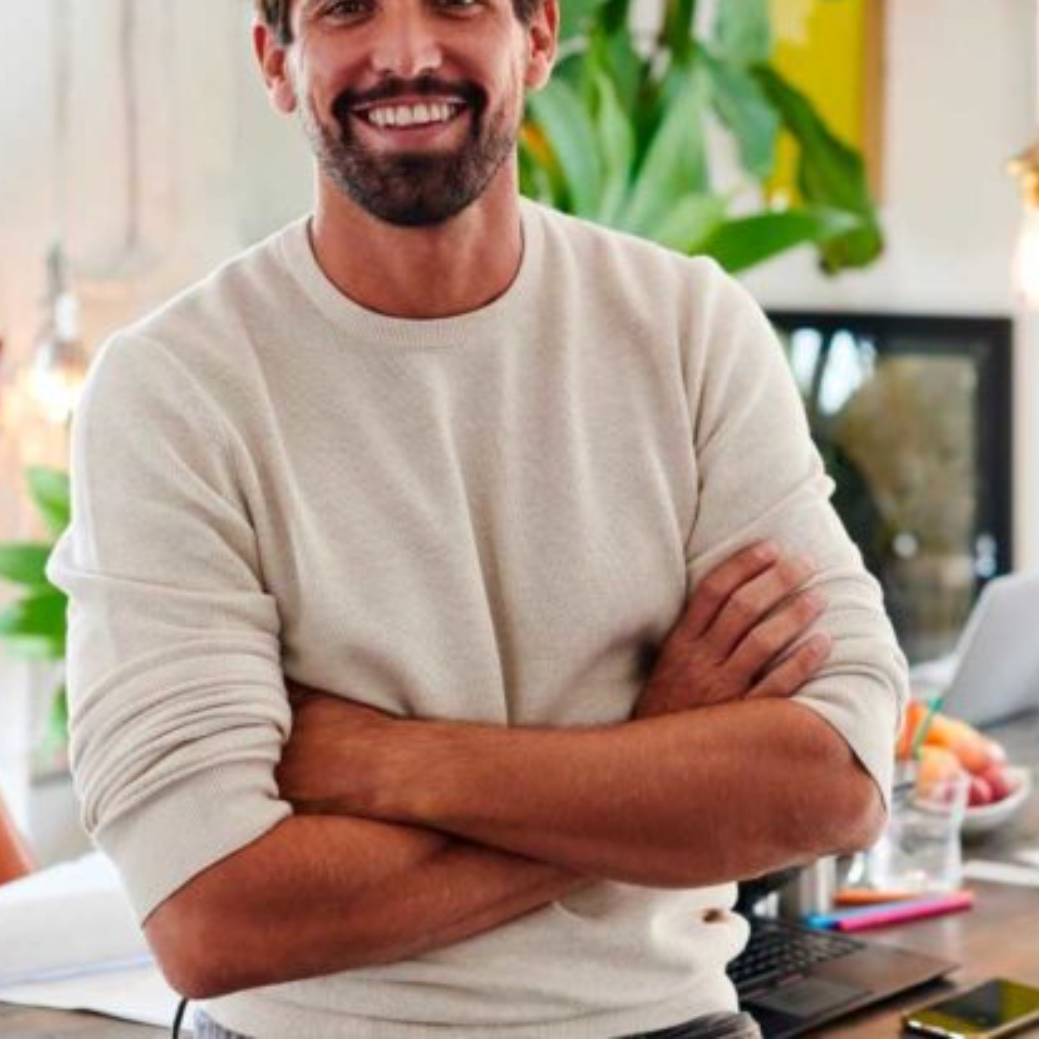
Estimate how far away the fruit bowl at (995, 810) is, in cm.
303.9
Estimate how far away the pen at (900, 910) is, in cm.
268.4
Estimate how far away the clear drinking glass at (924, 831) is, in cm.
277.1
